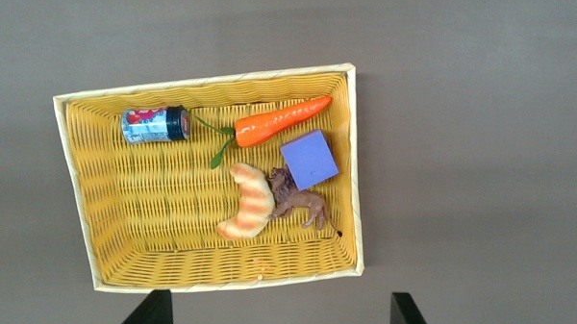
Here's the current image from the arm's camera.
Operator: how much left or right till im lined up with the striped croissant toy at (257, 204)
1. 2.4 in to the left
2. 2.4 in to the right
Robot: 1. 2.4 in to the left
Operator: Does the TCP fall short of the striped croissant toy at (257, 204) after 8 in along its heading?
1. Yes
2. No
Robot: 1. Yes
